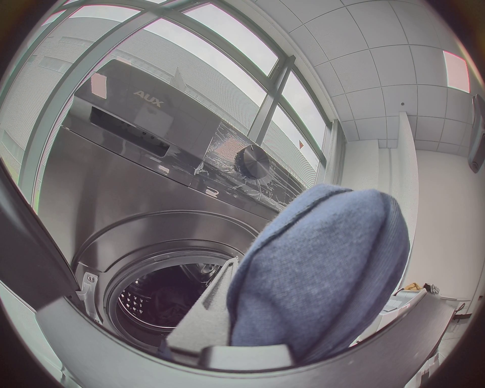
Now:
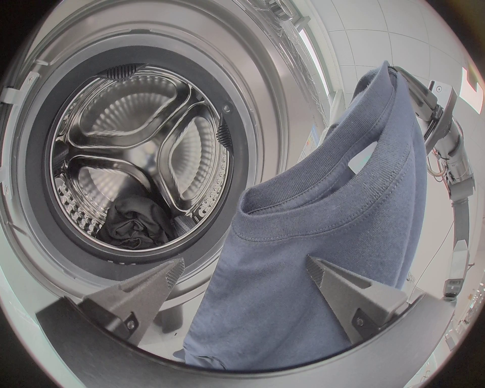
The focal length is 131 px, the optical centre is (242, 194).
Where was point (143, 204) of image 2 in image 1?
[179, 298]
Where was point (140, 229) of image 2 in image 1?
[177, 310]
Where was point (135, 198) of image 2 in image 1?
[171, 291]
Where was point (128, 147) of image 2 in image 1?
hidden
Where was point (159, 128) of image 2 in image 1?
hidden
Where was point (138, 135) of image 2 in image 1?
hidden
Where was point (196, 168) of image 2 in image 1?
hidden
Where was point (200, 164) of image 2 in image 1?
hidden
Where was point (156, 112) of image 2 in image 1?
hidden
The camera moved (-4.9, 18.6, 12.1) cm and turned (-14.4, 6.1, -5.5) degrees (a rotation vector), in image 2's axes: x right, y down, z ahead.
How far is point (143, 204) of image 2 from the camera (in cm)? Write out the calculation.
Match in image 1: (179, 298)
Lens distortion: too large to triangulate
Depth ≈ 23.9 cm
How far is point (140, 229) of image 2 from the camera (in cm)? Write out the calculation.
Match in image 1: (177, 310)
Lens distortion: too large to triangulate
Depth ≈ 23.3 cm
